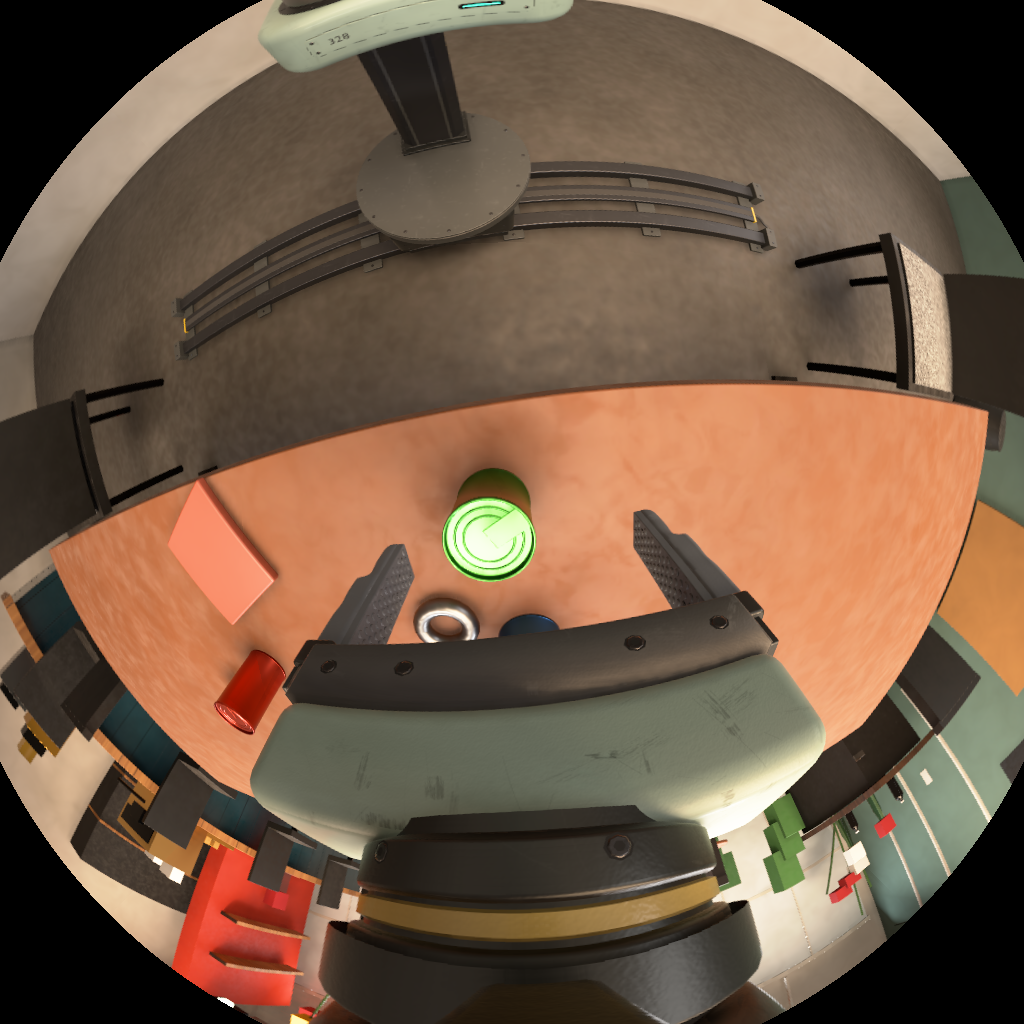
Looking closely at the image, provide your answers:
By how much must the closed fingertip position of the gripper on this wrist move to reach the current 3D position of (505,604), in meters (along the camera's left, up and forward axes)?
(0.009, -0.062, 0.121)

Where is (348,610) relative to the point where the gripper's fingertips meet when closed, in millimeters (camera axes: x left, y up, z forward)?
(63, -19, -51)

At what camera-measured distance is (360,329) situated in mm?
849

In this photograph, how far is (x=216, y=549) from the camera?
253mm

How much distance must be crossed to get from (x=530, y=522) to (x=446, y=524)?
4.6cm

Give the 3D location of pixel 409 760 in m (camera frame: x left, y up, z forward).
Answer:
(0.017, -0.042, 0.046)

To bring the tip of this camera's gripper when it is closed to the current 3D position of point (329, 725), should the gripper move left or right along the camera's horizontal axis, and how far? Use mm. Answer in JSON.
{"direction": "left", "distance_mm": 40}

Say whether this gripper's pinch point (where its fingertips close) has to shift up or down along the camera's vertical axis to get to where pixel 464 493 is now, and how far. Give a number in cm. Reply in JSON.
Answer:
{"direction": "up", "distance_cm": 2.8}

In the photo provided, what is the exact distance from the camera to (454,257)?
30.57 inches

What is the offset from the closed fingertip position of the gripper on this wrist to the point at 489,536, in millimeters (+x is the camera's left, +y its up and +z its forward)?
(17, 3, 30)

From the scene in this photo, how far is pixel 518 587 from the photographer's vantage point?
0.911 feet

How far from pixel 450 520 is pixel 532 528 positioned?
4.6cm

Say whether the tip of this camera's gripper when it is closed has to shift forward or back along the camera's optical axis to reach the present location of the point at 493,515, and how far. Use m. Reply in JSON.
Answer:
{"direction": "forward", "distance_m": 0.027}

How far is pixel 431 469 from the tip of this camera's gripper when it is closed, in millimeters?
109

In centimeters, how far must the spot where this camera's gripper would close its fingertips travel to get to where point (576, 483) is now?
9.9

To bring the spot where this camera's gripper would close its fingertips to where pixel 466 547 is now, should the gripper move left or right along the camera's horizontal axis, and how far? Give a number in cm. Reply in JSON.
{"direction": "left", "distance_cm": 3.0}

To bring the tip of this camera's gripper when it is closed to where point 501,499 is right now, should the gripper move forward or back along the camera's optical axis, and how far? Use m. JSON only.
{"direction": "forward", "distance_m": 0.020}

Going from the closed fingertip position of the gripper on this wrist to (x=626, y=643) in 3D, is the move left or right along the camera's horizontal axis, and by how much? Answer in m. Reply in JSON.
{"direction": "right", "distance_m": 0.020}

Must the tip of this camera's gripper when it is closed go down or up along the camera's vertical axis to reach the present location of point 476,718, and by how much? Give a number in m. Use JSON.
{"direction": "down", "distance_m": 0.021}

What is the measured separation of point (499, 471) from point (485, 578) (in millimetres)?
75
